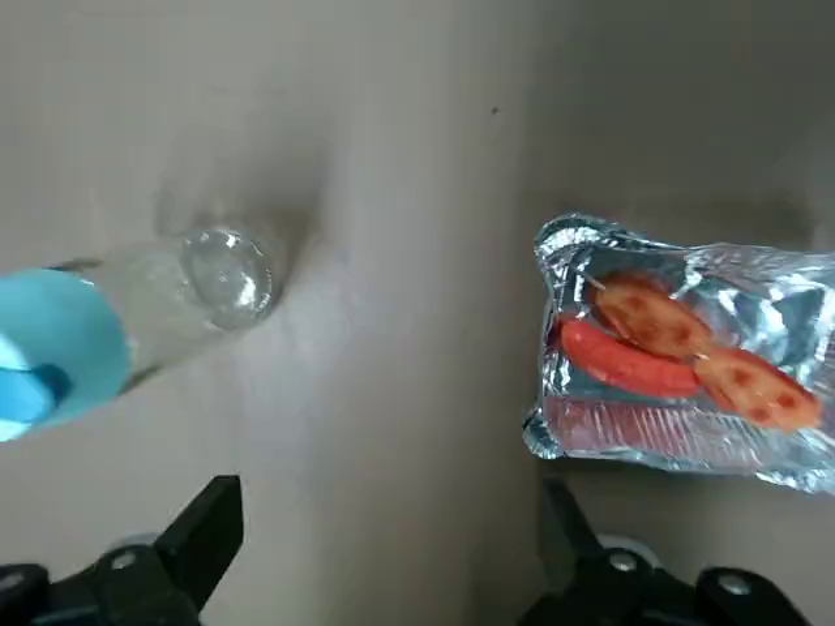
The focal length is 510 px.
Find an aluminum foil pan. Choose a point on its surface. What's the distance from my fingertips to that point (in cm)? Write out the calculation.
Where the fingertips would meet: pixel (392, 484), depth: about 15.6 cm
Aluminum foil pan: pixel (763, 299), depth: about 33.2 cm
Forward = object depth - fingertip depth = 33.2 - 15.6 = 17.6 cm
Right of the fingertips: about 23.6 cm
Down from the fingertips: about -6.4 cm
Distance = sqrt(forward^2 + right^2 + down^2) = sqrt(17.6^2 + 23.6^2 + (-6.4)^2) = 30.1 cm
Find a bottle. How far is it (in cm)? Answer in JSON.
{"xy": [91, 326], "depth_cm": 21.5}
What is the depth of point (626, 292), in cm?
34.2
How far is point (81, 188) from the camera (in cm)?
37.9
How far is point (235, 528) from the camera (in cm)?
14.1
